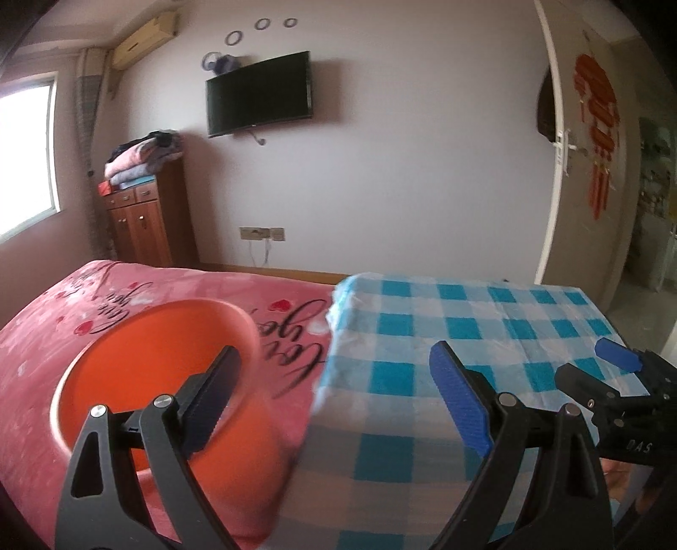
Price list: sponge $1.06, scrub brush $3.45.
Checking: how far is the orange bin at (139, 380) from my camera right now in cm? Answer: 21.6
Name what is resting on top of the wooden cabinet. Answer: A pile of folded fabric items
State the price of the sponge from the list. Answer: The sponge costs $1.06.
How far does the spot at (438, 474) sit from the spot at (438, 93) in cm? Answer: 153.9
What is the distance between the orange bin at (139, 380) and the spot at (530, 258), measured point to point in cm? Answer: 187.4
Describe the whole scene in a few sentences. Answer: A bedroom is seen from between dark gripper jaws with blue pads, with a bed under a pink patterned cover and a surface draped in a blue and white checked cloth. A large orange container stands in the foreground, and a flat screen hangs on the pale far wall. There is a bright window on the left and an open door with a red hanging decoration on the right.
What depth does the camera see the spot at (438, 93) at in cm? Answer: 106.1
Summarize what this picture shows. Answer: It shows a robotic gripper's view of a home bedroom, with an orange container in front of a pink-covered bed and a checked cloth.
